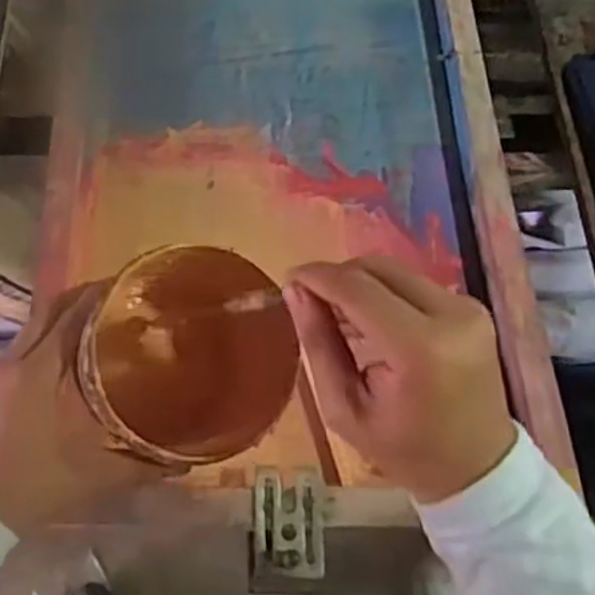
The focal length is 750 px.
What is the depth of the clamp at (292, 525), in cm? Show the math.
Endpoints: (288, 472), (288, 580)
Physical span ≈ 8.3 cm
Span in the image = 580 - 472 = 108 px
Depth = focal length * physical span / span in the image = 750 * 8.3 / 108 = 57.6 cm
